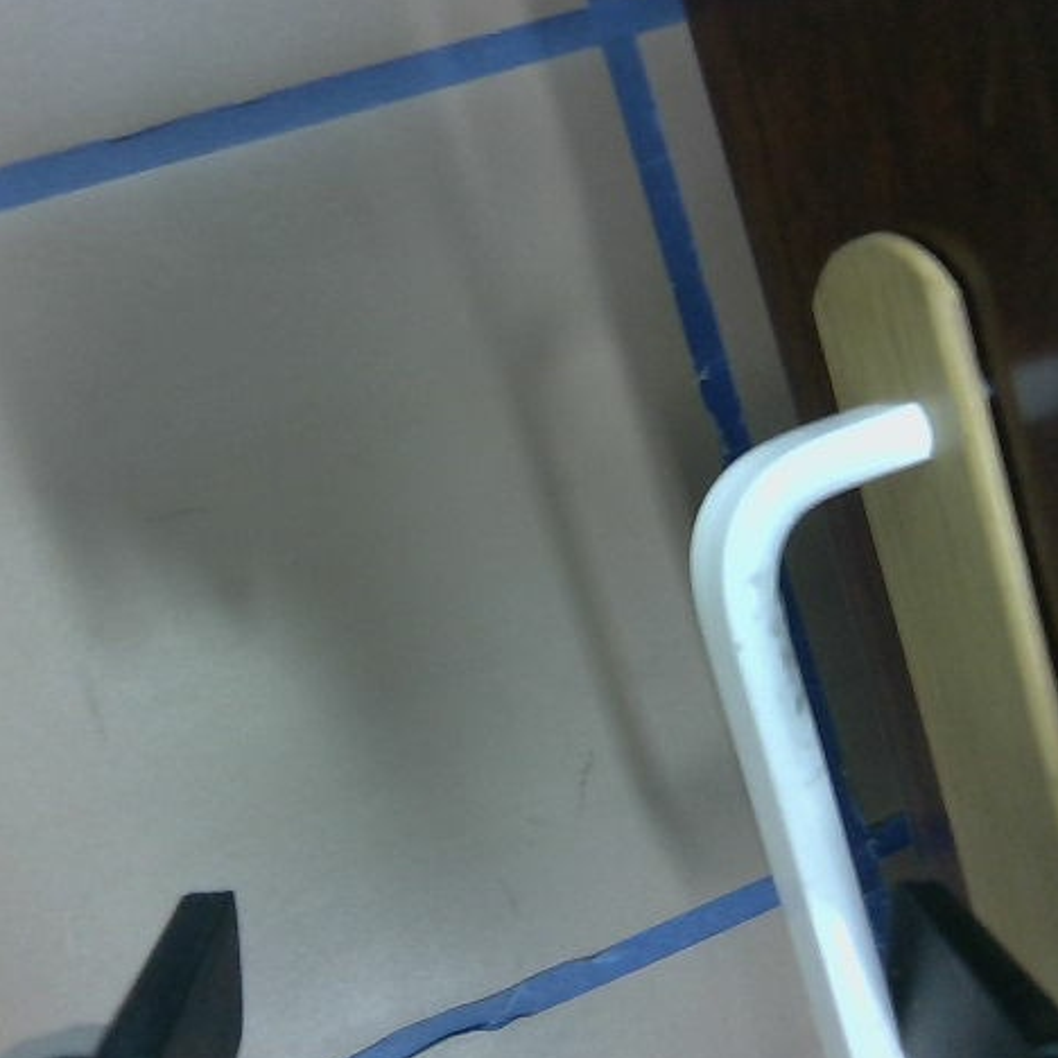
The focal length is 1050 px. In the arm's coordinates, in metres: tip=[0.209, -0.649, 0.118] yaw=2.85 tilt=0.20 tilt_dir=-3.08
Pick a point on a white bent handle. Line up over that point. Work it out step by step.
White bent handle: at (824, 460)
Where the gripper would land: (436, 732)
Gap right in the picture ≈ 0.047 m
Gap up in the picture ≈ 0.067 m
Picture right, in the arm's axes = (cos(yaw), sin(yaw)) = (cos(2.85), sin(2.85)) = (-0.958, 0.287)
Picture up, in the arm's axes = (-sin(yaw), cos(yaw)) = (-0.287, -0.958)
Move = gap right × picture right + gap up × picture up = 0.047 × (-0.958, 0.287) + 0.067 × (-0.287, -0.958) = (-0.064, -0.051) m
Target = tip + move = (0.209, -0.649) + (-0.064, -0.051) = (0.145, -0.700) m
Distance to move = √((-0.064)² + (-0.051)²) = 0.082 m
Lined up to begin with (within 0.02 m)? 0.082 ≥ 0.02, so no
